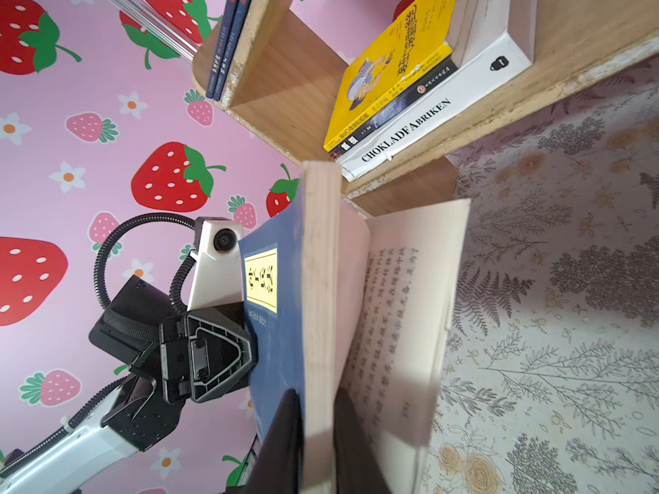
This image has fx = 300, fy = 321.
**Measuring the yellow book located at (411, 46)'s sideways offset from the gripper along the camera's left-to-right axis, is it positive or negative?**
Positive.

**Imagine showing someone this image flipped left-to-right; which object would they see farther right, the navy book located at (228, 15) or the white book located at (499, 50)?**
The navy book.

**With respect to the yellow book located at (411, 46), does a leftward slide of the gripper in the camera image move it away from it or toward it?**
Away from it.

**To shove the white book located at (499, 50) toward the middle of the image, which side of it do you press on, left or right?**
Right.

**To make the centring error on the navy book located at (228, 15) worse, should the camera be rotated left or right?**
Right.

